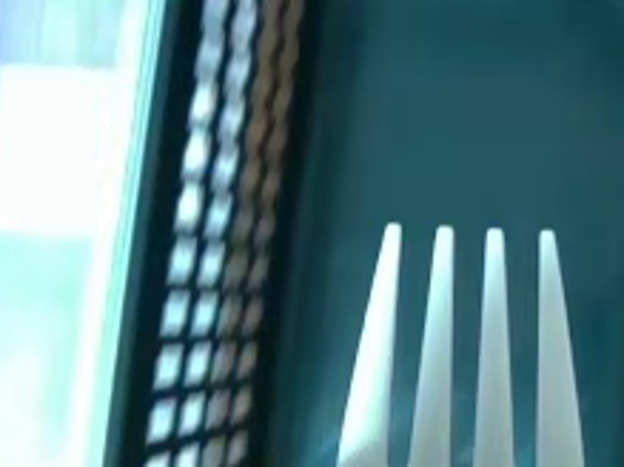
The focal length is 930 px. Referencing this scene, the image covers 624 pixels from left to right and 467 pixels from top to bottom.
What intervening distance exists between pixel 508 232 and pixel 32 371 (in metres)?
0.152

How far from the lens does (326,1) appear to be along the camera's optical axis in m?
0.275

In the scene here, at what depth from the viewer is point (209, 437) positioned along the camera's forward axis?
0.237 metres

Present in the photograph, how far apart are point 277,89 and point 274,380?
8.2cm

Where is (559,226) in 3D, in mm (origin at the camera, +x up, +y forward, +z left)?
(2, 259, -71)

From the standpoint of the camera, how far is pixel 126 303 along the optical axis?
19.4 cm

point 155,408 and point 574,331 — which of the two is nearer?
point 155,408

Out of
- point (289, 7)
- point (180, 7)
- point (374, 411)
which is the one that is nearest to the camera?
point (374, 411)

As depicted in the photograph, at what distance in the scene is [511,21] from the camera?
26.7cm

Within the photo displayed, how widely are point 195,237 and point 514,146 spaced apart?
0.101m

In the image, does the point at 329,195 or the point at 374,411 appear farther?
the point at 329,195

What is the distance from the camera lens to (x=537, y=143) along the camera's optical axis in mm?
262

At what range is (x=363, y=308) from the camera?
0.270 m

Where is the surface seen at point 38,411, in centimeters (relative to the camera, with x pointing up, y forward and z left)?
(-5.4, 29.8, 8.2)

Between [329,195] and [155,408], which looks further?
[329,195]

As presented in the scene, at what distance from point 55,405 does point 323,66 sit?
0.132 metres

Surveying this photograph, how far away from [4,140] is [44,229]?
0.032m

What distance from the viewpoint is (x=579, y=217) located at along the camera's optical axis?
0.845 ft

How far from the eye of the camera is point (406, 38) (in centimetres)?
27.5

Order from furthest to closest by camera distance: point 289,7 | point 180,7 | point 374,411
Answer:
point 289,7, point 180,7, point 374,411

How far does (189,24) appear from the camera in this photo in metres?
0.202

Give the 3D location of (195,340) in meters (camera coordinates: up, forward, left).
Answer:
(-0.025, 0.223, 0.026)

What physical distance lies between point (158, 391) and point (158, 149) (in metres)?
0.053
